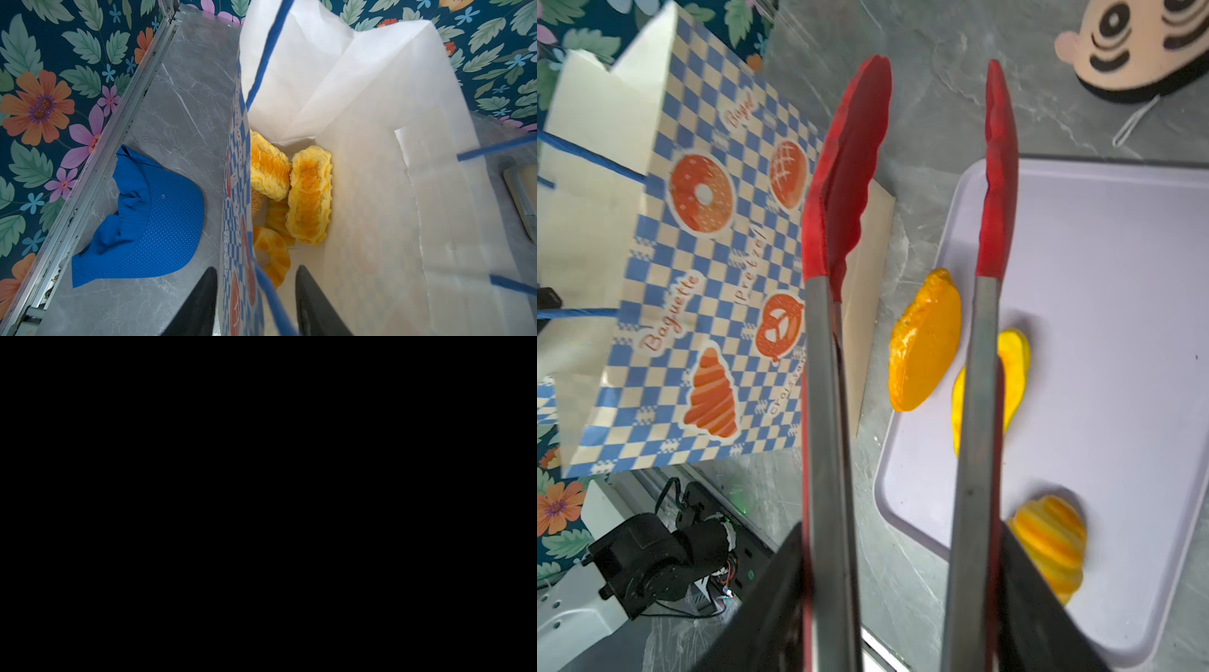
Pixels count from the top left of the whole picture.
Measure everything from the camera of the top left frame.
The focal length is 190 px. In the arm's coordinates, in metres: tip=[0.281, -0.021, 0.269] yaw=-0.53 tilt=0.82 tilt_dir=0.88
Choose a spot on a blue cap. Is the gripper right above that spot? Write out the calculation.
Blue cap: pixel (145, 215)
Spot straight below the gripper: (231, 252)
Offset right in the image ≈ -0.139 m
Offset up in the image ≈ 0.054 m
Image right, in the arm's axes = (cos(yaw), sin(yaw)) = (cos(-0.53), sin(-0.53)) = (0.863, -0.506)
Image up, in the arm's axes = (-sin(yaw), cos(yaw)) = (0.506, 0.863)
Move = offset right * image right + offset up * image up = -0.139 * (0.863, -0.506) + 0.054 * (0.506, 0.863) = (-0.093, 0.117) m
New position = tip + move = (0.281, -0.021) + (-0.093, 0.117) = (0.188, 0.096) m
Distance to move = sqrt((-0.093)^2 + 0.117^2) = 0.149 m
Lined up (within 0.02 m)? 0.149 >= 0.02, so no
